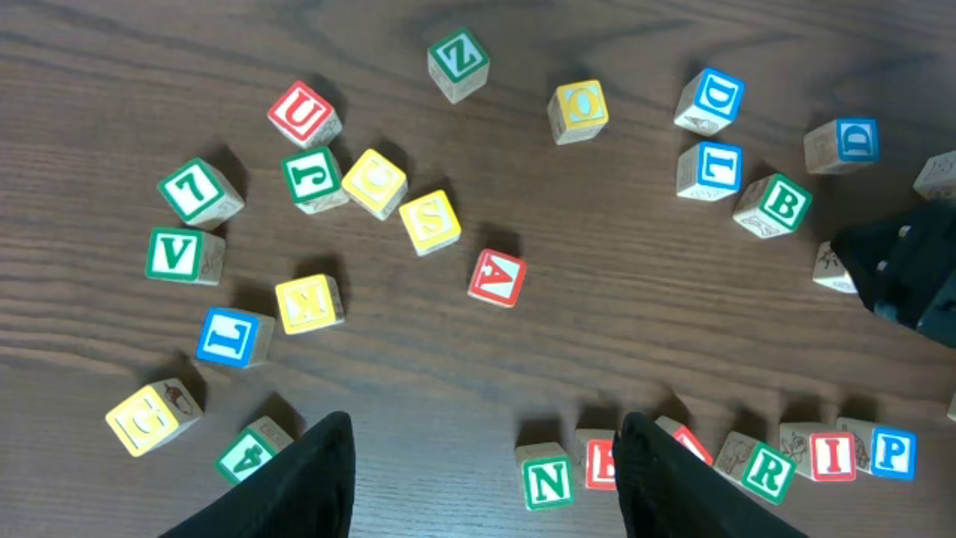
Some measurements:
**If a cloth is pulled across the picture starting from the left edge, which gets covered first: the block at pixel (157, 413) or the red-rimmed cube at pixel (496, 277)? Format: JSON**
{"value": "the block"}

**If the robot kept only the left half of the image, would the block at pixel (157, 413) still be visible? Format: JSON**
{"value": "yes"}

